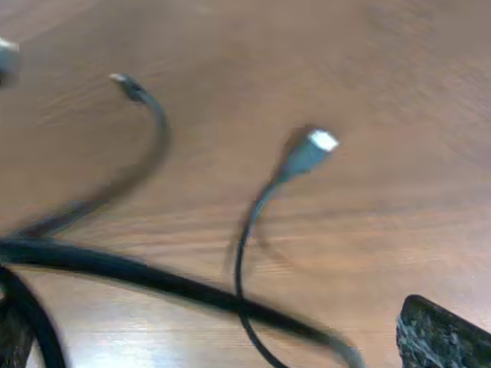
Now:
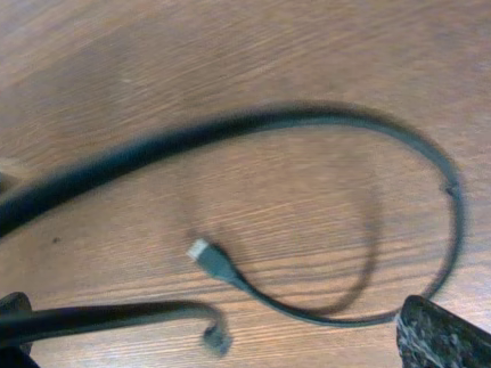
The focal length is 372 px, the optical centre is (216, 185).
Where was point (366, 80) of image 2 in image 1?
[464, 10]
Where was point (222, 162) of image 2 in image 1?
[300, 94]
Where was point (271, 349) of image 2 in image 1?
[339, 279]
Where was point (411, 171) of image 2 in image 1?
out of view
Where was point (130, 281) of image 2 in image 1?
[195, 211]
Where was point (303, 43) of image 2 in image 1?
out of view
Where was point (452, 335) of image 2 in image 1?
on the gripper
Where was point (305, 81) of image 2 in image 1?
[396, 12]
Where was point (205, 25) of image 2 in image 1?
out of view
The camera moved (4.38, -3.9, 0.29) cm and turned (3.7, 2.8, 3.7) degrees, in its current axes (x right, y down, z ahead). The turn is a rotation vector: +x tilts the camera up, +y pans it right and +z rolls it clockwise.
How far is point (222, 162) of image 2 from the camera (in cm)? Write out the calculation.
In image 1: (300, 94)
Lens distortion: small
Without the rotation = (300, 94) rotated by (-3.7, -2.8, -3.7) degrees = (275, 115)
Disparity in x = 275 - 222 = 53 px
Pixels from centre = 275 - 216 = 59 px
Depth = (focal length × move right - pixels from centre × move ahead) / disparity = (372 × 4.38 - 59 × 0.29) / 53 = (1629.36 - 17.11) / 53 = 1612.25 / 53 = 30.4 cm
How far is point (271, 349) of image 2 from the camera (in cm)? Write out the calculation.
In image 1: (339, 279)
Lens distortion: small
Without the rotation = (339, 279) rotated by (-3.7, -2.8, -3.7) degrees = (328, 296)
Disparity in x = 328 - 271 = 57 px
Pixels from centre = 328 - 216 = 112 px
Depth = (focal length × move right - pixels from centre × move ahead) / disparity = (372 × 4.38 - 112 × 0.29) / 57 = (1629.36 - 32.48) / 57 = 1596.88 / 57 = 28.0 cm
